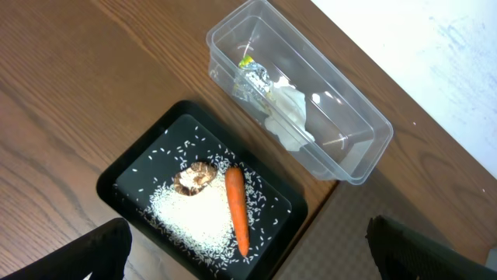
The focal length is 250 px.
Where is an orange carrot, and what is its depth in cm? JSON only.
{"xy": [235, 186], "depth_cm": 38.8}
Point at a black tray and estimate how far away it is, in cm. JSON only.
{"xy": [126, 186], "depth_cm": 37.1}
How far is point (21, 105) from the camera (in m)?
0.36
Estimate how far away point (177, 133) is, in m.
0.41
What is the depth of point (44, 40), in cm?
38.9
